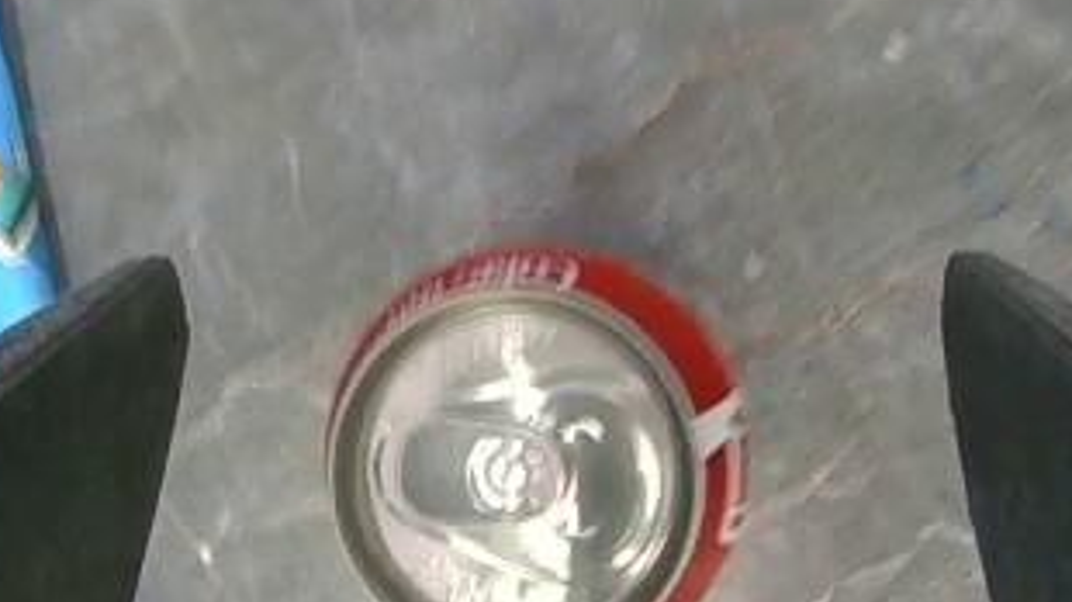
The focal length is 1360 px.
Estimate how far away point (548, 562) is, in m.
0.189
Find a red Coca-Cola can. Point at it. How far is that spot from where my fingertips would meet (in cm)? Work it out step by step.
Where the fingertips would meet: at (556, 282), depth ≈ 14.9 cm
Red Coca-Cola can: at (537, 437), depth ≈ 19.1 cm
Ahead = object depth - fingertip depth = 19.1 - 14.9 = 4.2 cm
Right of the fingertips ≈ -0.3 cm
Down from the fingertips ≈ 2.7 cm
Total distance = √(ahead² + right² + down²) = √(4.2² + (-0.3)² + 2.7²) = 5.0 cm
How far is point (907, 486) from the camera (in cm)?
29.1
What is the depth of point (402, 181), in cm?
31.5
